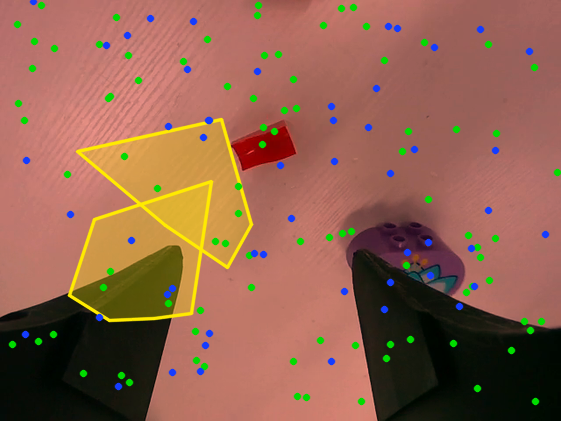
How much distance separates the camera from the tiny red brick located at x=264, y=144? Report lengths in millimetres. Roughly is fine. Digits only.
180
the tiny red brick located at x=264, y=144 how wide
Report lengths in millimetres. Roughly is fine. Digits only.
18
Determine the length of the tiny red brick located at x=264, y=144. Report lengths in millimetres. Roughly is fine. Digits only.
31
